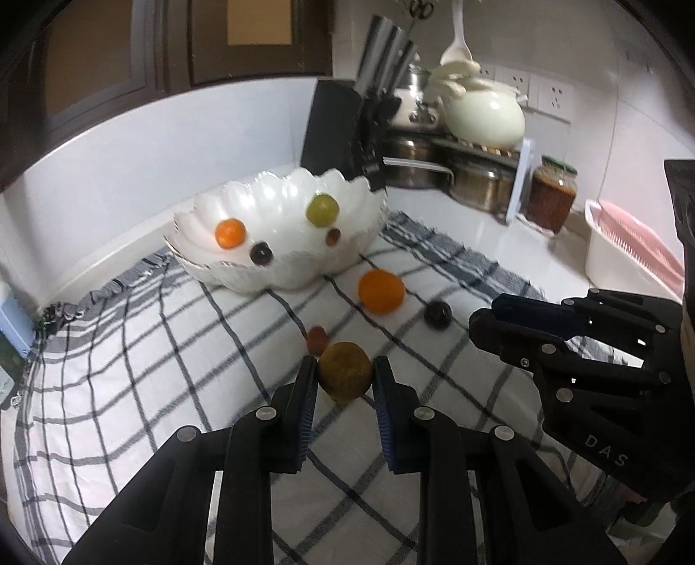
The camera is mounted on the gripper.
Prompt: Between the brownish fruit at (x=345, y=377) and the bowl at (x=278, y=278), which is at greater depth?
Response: the bowl

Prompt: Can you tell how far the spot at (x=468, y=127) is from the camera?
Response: 35.8 cm

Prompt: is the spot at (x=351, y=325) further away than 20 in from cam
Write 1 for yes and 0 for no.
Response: 0

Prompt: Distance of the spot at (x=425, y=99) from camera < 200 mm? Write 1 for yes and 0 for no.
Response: 0

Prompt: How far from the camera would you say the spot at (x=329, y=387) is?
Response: 10.9 cm

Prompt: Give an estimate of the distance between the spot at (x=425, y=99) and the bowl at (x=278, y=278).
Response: 43.1 cm

